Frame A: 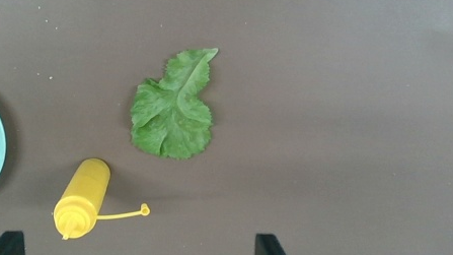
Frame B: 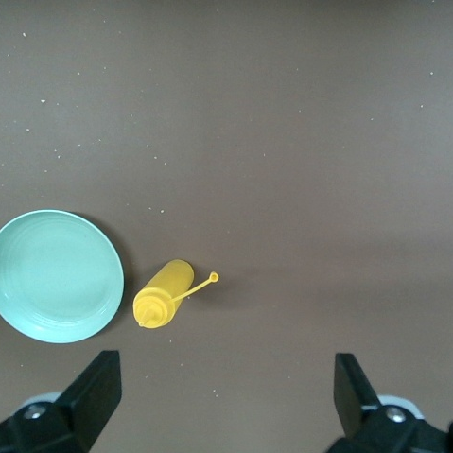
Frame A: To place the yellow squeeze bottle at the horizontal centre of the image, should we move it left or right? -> right
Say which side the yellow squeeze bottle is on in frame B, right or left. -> left
